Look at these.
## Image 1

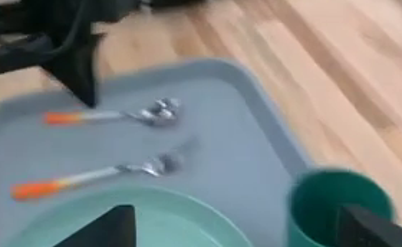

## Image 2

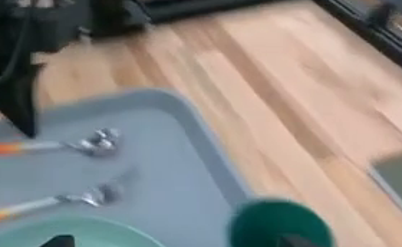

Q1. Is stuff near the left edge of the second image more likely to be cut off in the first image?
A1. No.

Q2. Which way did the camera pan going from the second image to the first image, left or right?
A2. Left.

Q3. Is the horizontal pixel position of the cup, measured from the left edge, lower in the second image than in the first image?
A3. Yes.

